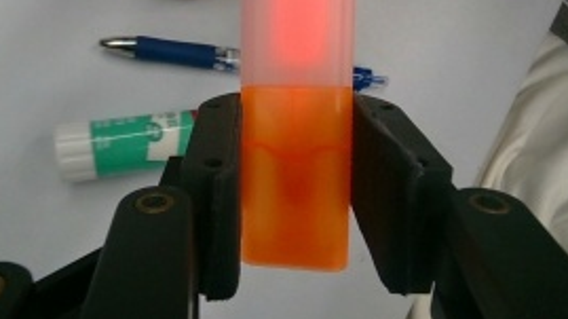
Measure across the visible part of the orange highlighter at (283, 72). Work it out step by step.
Actual span ≈ 2.0 cm
Edge pixels: (241, 72), (345, 72)
Span in pixels = 345 − 241 = 104 px
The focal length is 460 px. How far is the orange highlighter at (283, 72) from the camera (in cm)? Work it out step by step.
Distance = focal length × actual span / span in pixels = 460 × 2.0 / 104 = 8.8 cm
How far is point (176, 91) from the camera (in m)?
0.23
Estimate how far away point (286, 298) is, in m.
0.23
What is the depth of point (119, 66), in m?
0.22
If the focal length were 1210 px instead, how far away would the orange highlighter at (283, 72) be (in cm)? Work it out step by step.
Distance = focal length × actual span / span in pixels = 1210 × 2.0 / 104 = 23.3 cm
